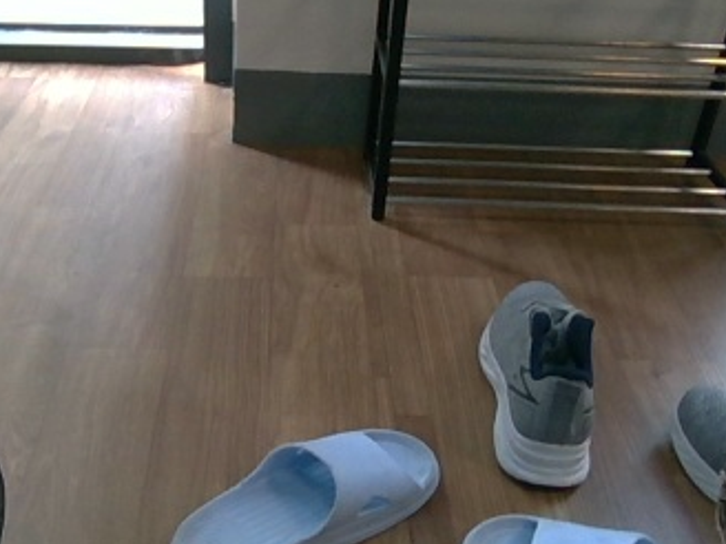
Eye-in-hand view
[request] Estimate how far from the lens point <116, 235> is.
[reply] approx. 110 centimetres
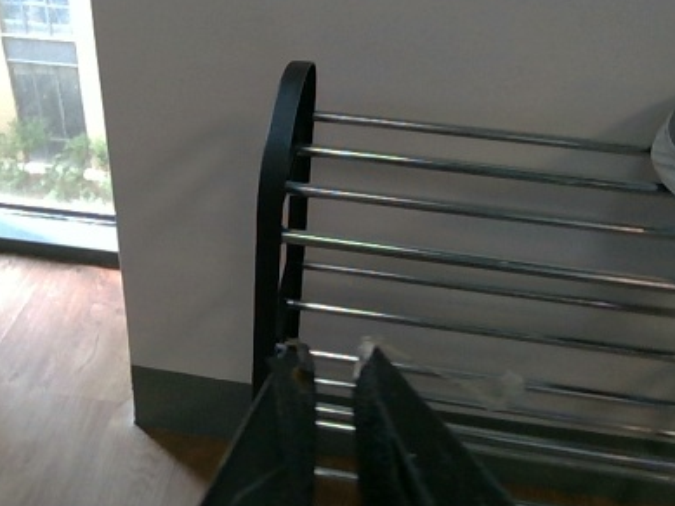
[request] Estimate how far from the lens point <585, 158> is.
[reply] approx. 56 centimetres
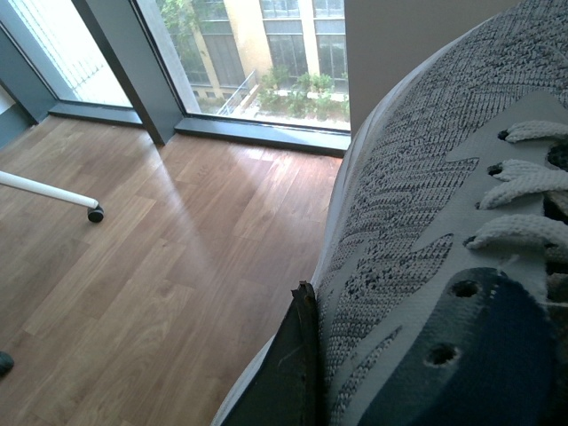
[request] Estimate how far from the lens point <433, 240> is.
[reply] approx. 8 centimetres
